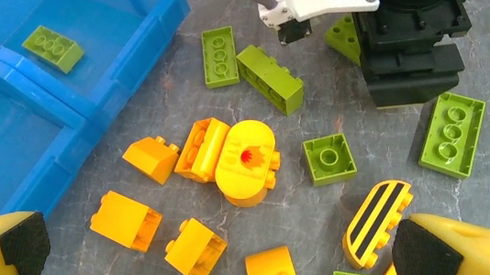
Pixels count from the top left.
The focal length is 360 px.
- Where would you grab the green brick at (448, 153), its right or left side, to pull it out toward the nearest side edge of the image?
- Right.
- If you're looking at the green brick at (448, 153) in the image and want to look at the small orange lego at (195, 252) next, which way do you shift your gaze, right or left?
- Left.
